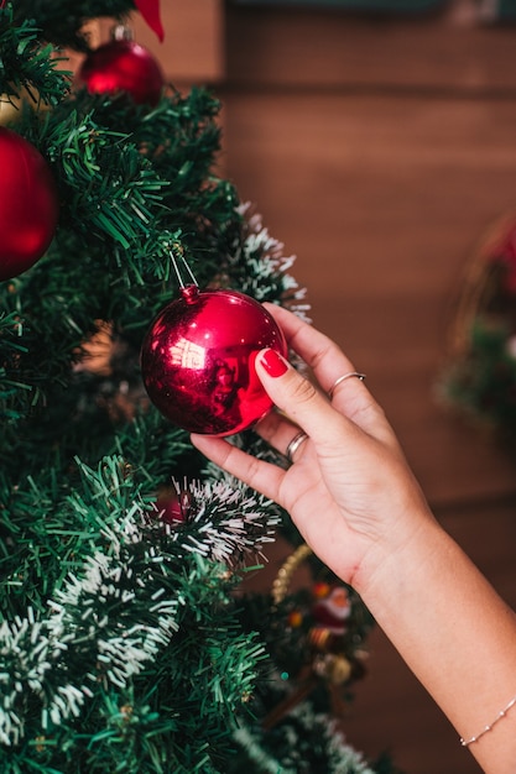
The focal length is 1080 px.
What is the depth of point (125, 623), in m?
0.499
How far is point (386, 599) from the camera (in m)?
0.603
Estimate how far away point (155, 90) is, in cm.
65.6
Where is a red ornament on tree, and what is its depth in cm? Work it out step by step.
Position in the image: (209, 360)
Edges: (199, 432), (219, 289)
Size in pixels = sqrt((219 - 199)^2 + (432 - 289)^2) = 144 px
Real size ≈ 7.1 cm
Distance = focal length * real size / size in pixels = 1080 * 7.1 / 144 = 53.2 cm
